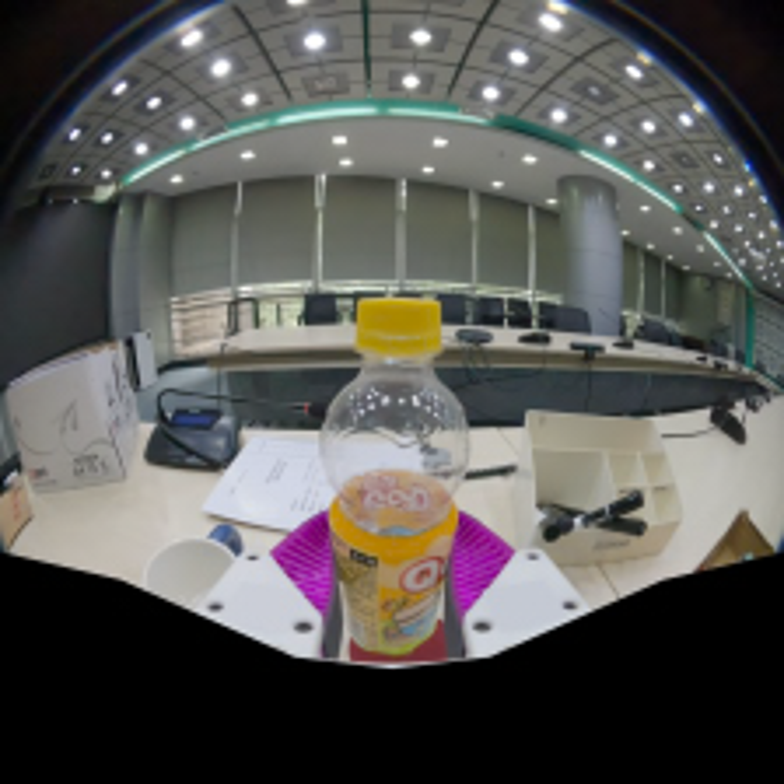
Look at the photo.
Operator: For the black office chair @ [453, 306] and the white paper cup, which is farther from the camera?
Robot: black office chair
